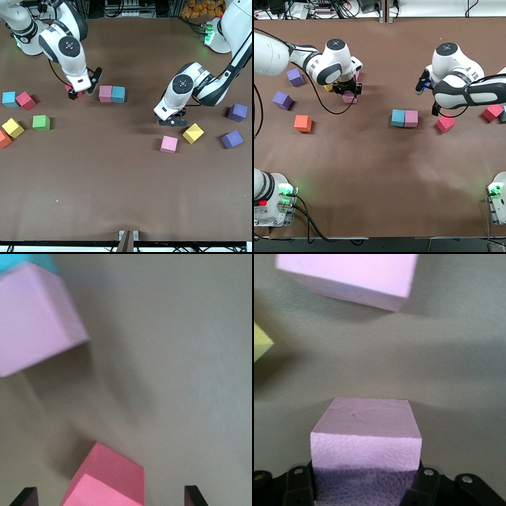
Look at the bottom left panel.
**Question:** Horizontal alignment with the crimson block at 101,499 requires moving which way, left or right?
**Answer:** It's left for the crimson block at 101,499.

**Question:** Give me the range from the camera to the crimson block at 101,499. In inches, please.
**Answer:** That's 8 inches.

